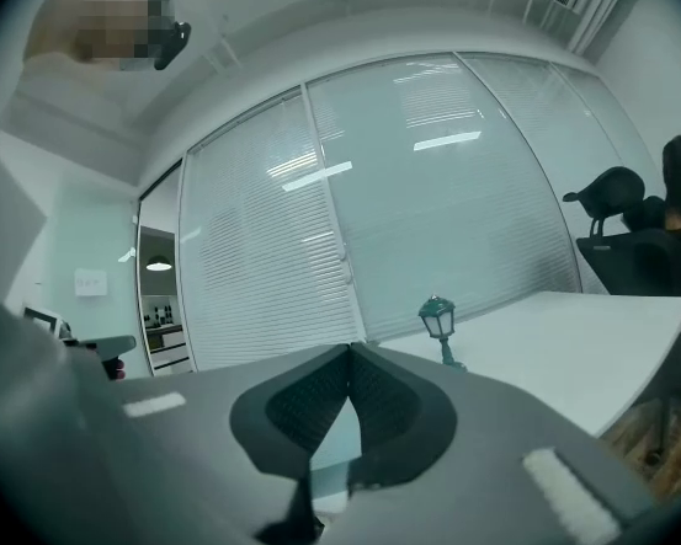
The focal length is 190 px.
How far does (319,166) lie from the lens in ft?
2.643

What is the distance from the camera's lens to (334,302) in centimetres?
77.5

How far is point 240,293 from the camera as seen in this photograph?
2.918 feet

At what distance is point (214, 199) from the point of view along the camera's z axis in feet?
3.195

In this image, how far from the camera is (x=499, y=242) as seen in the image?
2.016ft

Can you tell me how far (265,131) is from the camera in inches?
35.97

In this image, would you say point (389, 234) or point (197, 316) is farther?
point (197, 316)

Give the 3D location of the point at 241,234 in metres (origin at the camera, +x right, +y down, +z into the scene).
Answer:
(-0.520, -0.192, 0.904)

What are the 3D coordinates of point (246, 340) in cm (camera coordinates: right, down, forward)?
(-46.8, 34.6, 87.0)

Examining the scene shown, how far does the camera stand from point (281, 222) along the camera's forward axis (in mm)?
849

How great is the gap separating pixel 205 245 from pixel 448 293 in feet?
4.239

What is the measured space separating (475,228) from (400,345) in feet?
1.812

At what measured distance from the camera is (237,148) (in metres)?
0.962

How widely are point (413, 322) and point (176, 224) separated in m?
1.550

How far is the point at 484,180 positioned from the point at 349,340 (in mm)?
913

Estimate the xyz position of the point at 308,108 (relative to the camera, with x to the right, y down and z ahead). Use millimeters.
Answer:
(-196, -930, 825)

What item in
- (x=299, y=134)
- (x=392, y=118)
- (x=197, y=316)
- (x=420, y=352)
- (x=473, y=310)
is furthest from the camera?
(x=197, y=316)

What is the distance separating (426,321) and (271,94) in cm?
154.1

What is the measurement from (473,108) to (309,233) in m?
1.090

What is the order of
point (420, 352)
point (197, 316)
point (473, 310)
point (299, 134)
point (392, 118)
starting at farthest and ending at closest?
point (197, 316) > point (299, 134) > point (392, 118) > point (473, 310) > point (420, 352)

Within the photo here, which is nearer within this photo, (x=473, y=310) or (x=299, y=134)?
(x=473, y=310)

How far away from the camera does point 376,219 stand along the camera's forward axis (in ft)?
2.425

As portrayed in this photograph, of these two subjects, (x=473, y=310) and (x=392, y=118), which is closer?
(x=473, y=310)
